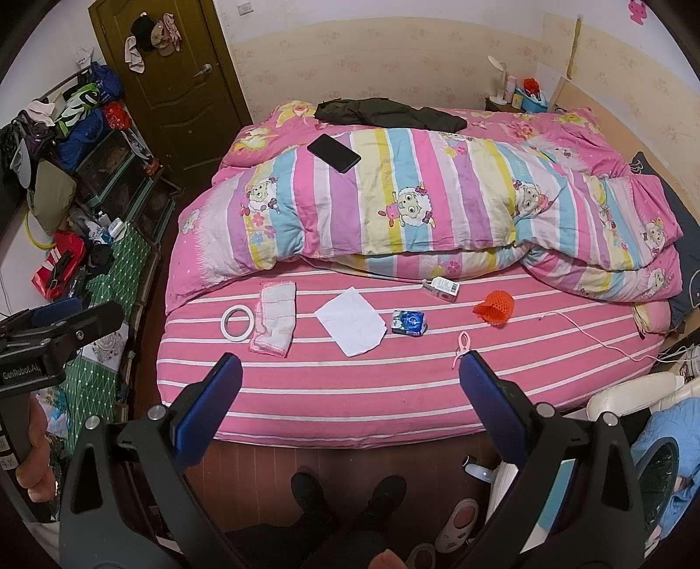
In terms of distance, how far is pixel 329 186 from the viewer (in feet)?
2.132

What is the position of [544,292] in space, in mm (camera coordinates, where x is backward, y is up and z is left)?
(-630, -33, -557)

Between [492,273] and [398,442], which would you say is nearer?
[398,442]

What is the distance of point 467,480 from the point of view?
0.759 m

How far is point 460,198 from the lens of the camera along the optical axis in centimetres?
60.5

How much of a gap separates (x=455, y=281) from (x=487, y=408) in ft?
2.100

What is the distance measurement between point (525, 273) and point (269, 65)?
69.31 inches

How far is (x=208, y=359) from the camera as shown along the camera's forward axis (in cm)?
63.6

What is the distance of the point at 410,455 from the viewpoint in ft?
2.813

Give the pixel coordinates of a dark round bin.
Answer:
[659, 477]

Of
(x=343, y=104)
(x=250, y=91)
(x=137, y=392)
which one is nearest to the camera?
(x=343, y=104)

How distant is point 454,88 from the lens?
140.2 centimetres

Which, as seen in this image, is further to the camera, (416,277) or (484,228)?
(416,277)

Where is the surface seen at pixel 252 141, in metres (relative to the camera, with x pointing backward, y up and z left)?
(-0.828, 0.500, 0.351)

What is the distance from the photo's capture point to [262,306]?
0.679 metres

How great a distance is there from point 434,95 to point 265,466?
90.61 inches

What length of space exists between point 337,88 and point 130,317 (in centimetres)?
188.5

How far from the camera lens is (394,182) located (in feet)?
2.124
